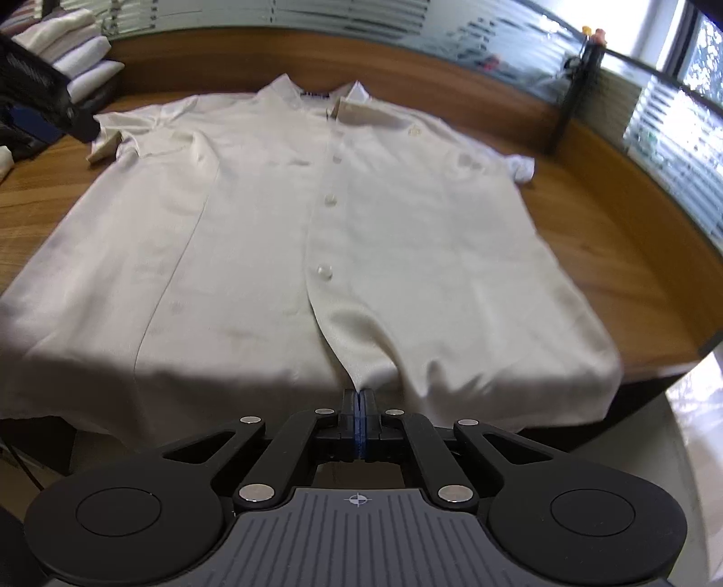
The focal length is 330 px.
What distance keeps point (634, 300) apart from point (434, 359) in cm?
32.7

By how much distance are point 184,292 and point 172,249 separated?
44mm

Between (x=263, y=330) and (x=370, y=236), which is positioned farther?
(x=370, y=236)

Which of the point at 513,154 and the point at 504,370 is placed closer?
the point at 504,370

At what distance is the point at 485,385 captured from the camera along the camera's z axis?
19.6 cm

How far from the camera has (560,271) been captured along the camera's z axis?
0.905 ft

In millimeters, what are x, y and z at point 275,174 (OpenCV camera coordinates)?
(-78, -136, 297)

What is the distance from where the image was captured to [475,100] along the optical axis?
1.945 ft

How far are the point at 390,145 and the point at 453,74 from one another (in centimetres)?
35.5

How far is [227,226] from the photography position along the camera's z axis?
237mm

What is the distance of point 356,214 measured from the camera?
10.82 inches

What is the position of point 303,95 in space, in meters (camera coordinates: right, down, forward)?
(-0.097, -0.402, 0.513)

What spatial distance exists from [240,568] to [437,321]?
19.3 cm

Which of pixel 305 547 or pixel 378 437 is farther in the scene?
pixel 378 437

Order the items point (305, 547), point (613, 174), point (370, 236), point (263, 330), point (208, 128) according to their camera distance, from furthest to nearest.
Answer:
point (613, 174), point (208, 128), point (370, 236), point (263, 330), point (305, 547)

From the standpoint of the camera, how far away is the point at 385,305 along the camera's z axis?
0.215 meters

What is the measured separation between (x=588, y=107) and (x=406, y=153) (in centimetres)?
50.3

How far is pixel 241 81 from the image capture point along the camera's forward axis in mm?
512

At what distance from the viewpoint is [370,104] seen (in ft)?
1.448

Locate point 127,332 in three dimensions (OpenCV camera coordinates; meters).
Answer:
(-0.132, 0.009, 0.162)

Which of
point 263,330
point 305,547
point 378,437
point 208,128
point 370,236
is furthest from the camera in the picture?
point 208,128

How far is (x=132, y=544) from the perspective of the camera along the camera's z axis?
0.035m

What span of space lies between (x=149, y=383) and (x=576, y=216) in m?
0.554
